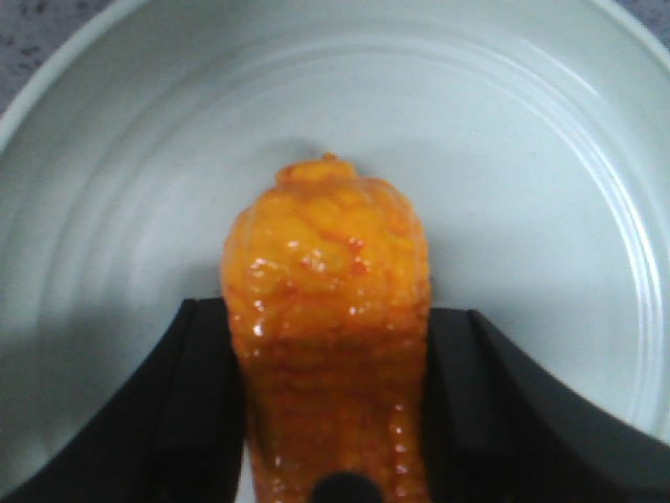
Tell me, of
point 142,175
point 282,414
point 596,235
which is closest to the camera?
point 282,414

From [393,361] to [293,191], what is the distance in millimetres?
38

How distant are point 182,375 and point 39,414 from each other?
4.8 cm

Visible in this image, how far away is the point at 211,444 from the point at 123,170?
6.8 centimetres

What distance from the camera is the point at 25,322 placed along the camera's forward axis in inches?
4.32

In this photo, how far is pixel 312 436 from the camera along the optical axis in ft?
0.317

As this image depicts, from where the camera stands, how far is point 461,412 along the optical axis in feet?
0.279

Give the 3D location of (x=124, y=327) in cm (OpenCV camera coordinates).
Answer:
(-5.0, 2.3, 12.1)

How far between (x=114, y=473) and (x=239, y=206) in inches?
2.75

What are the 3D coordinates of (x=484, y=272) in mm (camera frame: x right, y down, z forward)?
(40, 12, 140)

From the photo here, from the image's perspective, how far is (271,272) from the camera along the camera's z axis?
0.093m

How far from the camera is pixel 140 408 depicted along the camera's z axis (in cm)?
8.0

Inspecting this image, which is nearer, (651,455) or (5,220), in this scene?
(651,455)

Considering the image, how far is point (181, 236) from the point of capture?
124mm

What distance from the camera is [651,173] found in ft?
0.451

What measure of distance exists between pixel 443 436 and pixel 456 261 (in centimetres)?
5.9

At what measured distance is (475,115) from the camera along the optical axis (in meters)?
0.137

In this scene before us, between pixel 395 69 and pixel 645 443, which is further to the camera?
pixel 395 69

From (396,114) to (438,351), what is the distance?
0.209 feet

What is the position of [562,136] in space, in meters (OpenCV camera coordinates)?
(0.061, -0.024, 0.138)

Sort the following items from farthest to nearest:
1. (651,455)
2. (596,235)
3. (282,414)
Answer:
(596,235)
(282,414)
(651,455)

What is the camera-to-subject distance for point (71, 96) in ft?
0.336
